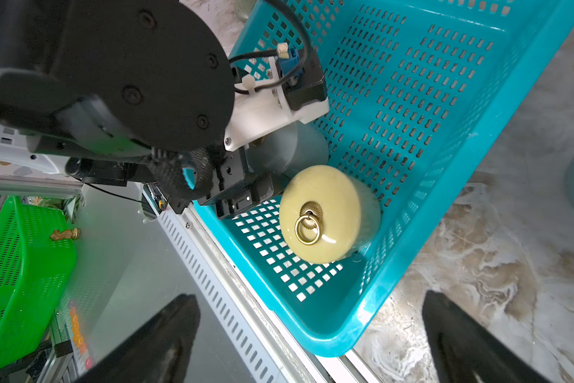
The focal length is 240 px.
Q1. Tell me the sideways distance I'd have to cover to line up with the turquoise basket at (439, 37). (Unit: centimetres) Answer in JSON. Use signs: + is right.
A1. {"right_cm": 14.0}

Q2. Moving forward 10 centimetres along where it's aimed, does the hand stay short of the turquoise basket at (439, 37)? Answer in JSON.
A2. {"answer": true}

